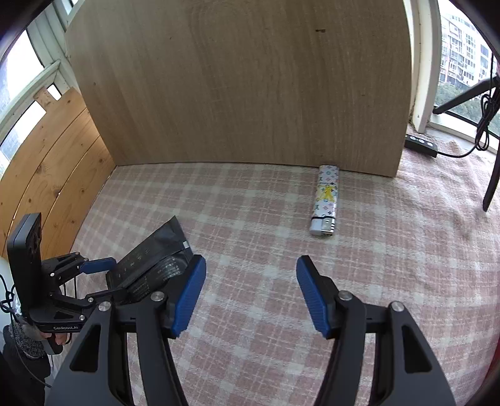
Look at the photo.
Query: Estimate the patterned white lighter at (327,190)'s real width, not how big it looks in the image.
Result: ~22 millimetres
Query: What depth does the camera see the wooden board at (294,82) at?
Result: ~148 millimetres
